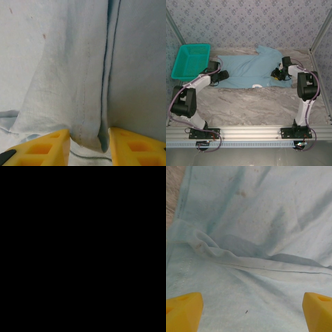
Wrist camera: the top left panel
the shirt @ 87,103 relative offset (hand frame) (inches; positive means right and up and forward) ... (0.0, 0.8, 0.3)
